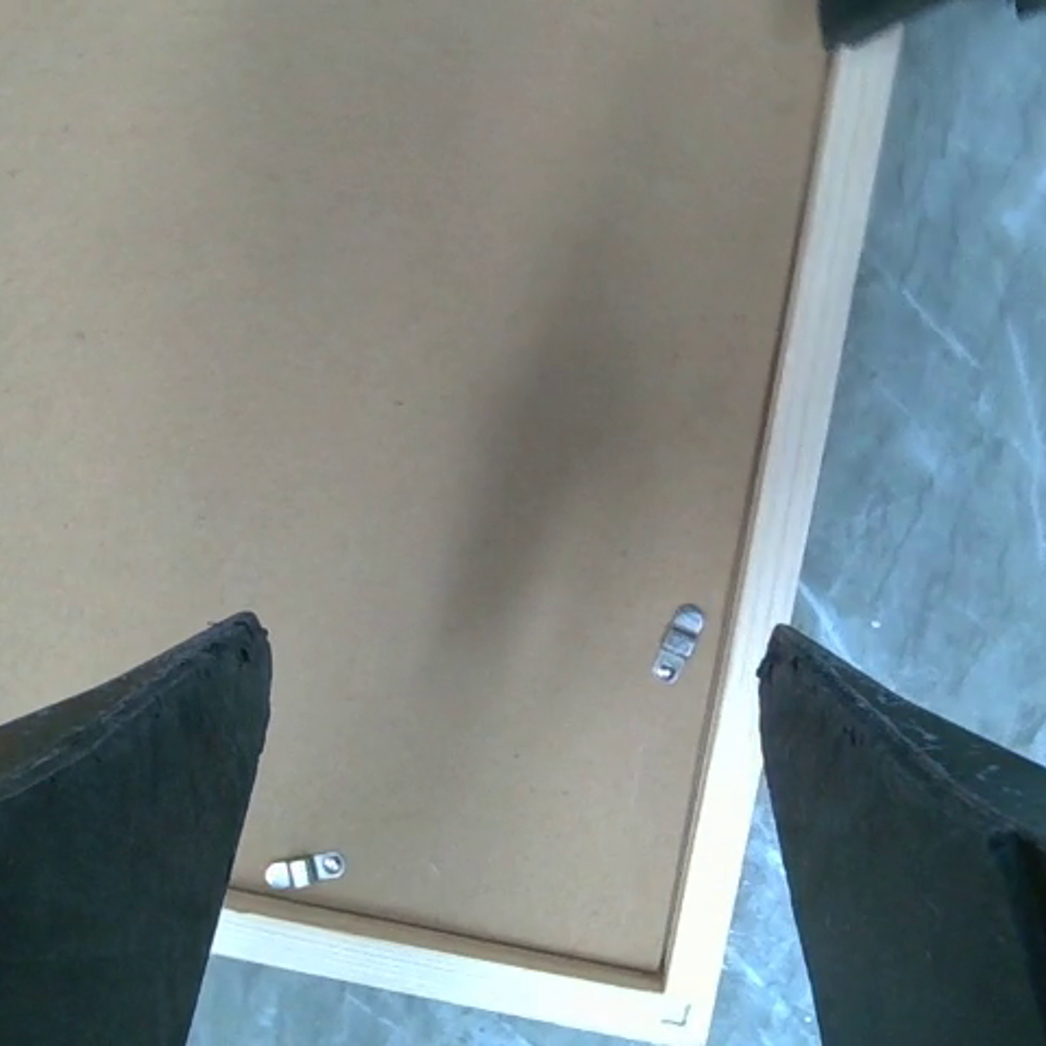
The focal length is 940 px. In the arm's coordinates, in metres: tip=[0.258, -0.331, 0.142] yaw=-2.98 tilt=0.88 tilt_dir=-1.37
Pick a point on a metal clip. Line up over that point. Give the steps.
Metal clip: pixel (687, 622)
Going straight down, the gripper lands at: (551, 586)
Gap right in the image ≈ 0.039 m
Gap up in the image ≈ -0.009 m
Image right, in the arm's axes = (cos(yaw), sin(yaw)) = (cos(-2.98), sin(-2.98)) = (-0.987, -0.161)
Image up, in the arm's axes = (-sin(yaw), cos(yaw)) = (0.161, -0.987)
Move = gap right · image right + gap up · image up = 0.039 · (-0.987, -0.161) + (-0.009) · (0.161, -0.987) = (-0.040, 0.003) m
Target = tip + move = (0.258, -0.331) + (-0.040, 0.003) = (0.218, -0.328) m
Length of the move = √((-0.040)² + 0.003²) = 0.040 m
Lined up already (within 0.02 m)? 0.040 ≥ 0.02, so no
